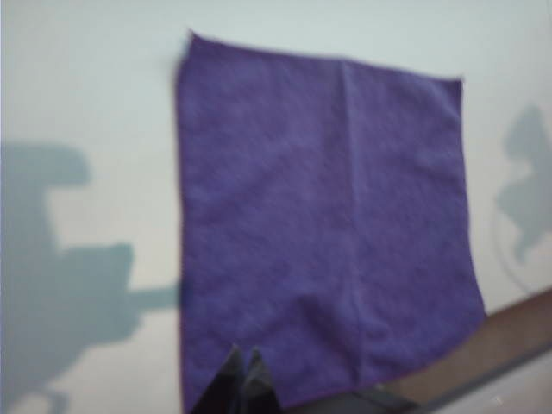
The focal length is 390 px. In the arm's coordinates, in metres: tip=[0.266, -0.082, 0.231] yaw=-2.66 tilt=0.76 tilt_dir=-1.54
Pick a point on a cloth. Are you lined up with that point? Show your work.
Cloth: pixel (328, 216)
Where the gripper would land if lowered vertically: (159, 301)
Offset right in the image ~ 0.136 m
Offset up in the image ~ 0.072 m
Image right, in the arm's axes = (cos(yaw), sin(yaw)) = (cos(-2.66), sin(-2.66)) = (-0.886, -0.463)
Image up, in the arm's axes = (-sin(yaw), cos(yaw)) = (0.463, -0.886)
Move = offset right * image right + offset up * image up = 0.136 * (-0.886, -0.463) + 0.072 * (0.463, -0.886) = (-0.087, -0.127) m
New position = tip + move = (0.266, -0.082) + (-0.087, -0.127) = (0.179, -0.209) m
Distance to move = sqrt((-0.087)**2 + (-0.127)**2) = 0.154 m
Lined up (within 0.02 m)? 0.154 >= 0.02, so no
